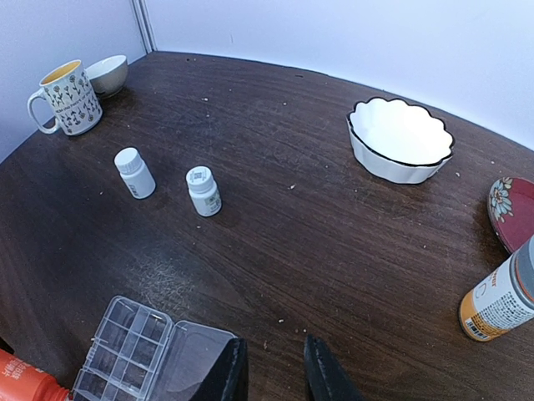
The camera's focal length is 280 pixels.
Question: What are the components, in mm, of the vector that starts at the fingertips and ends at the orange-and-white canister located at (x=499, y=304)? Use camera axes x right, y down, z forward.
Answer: 169, 24, 61

